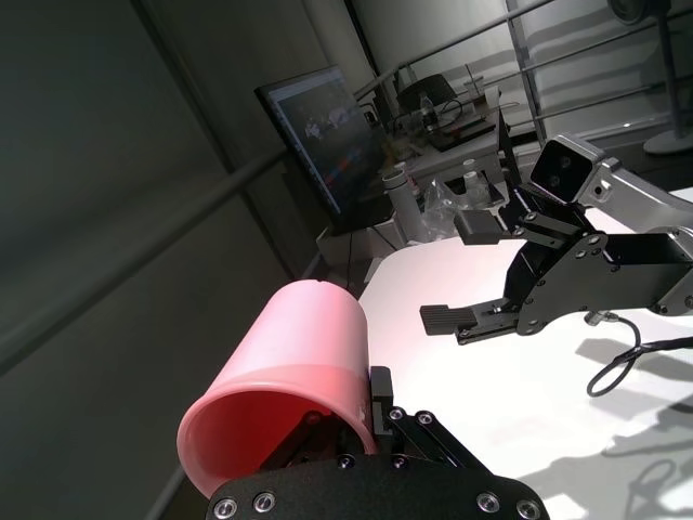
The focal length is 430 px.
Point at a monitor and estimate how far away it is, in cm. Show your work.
Location: (314, 111)
Opposite edges: (295, 77), (364, 188)
Size in the image = √((364 - 295)² + (188 - 77)²) = 131 px
Real size ≈ 36.5 cm
Distance from the camera = focal length × real size / size in the image = 430 × 36.5 / 131 = 119.8 cm
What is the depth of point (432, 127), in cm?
191.7
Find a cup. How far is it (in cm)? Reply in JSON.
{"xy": [299, 362], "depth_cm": 13.8}
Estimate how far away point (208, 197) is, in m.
0.93
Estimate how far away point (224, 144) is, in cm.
139.4
